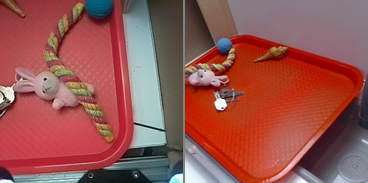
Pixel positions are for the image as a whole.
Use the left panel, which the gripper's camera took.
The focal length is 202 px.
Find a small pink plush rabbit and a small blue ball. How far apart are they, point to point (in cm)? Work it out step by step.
Small pink plush rabbit: at (45, 85), depth: about 25.8 cm
Small blue ball: at (100, 2), depth: about 27.6 cm
Offset across the image: about 13.8 cm
Depth offset = 27.6 - 25.8 = 1.8 cm
Total distance = sqrt(offset across the image^2 + depth offset^2) = sqrt(13.8^2 + 1.8^2) = 13.9 cm
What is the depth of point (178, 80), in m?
0.235
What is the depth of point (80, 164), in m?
0.277
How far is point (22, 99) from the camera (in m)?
0.298
